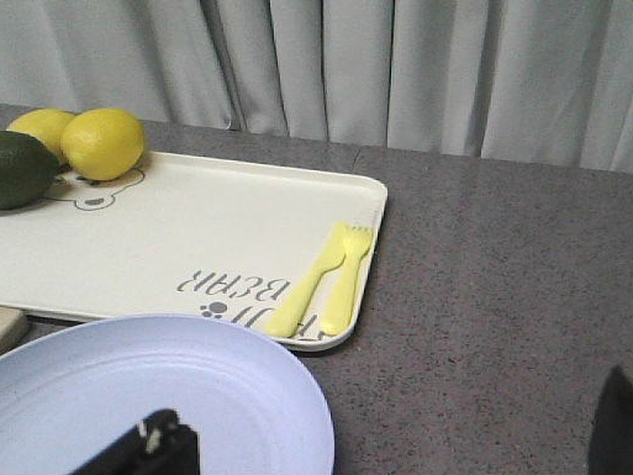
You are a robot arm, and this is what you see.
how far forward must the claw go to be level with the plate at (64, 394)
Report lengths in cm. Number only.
23.3
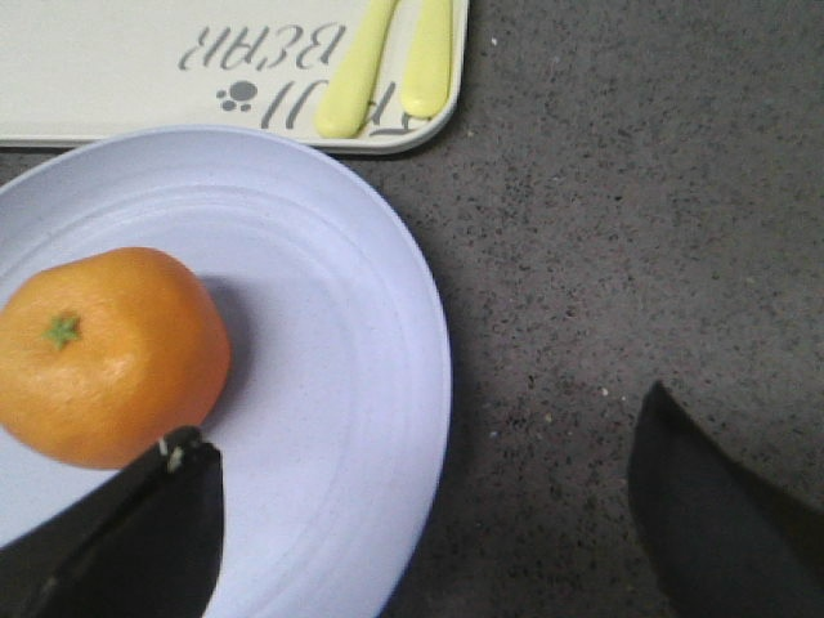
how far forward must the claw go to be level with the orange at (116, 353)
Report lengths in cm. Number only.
7.4
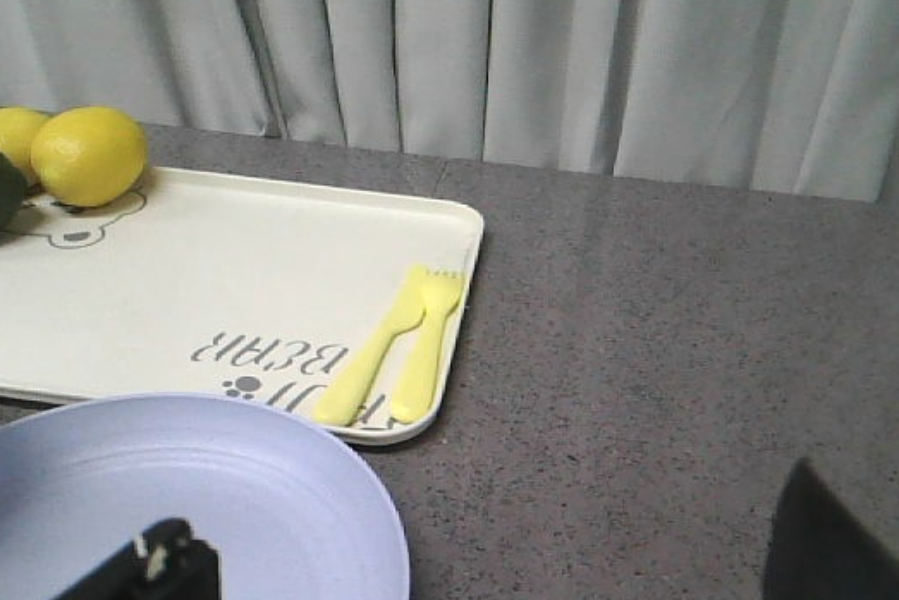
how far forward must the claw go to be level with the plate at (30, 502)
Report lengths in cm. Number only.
23.5
